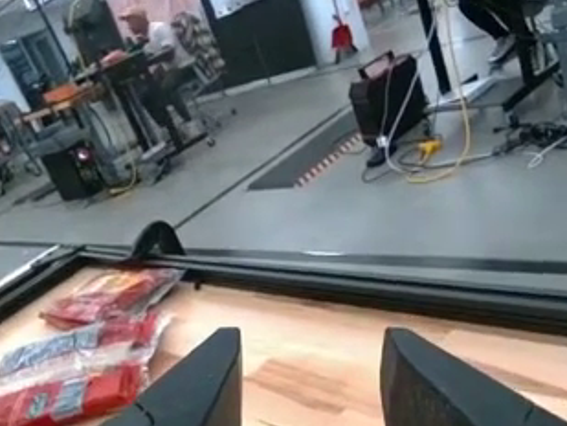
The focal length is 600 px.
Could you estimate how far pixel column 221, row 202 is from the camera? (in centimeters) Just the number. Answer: 406.6
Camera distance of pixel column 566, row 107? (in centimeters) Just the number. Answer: 335.7
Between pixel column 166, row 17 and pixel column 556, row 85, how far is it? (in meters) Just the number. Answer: 3.361
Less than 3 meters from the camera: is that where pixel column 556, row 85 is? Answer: no
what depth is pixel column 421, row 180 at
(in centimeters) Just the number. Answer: 320.4
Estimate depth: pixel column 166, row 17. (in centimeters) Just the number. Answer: 543.7
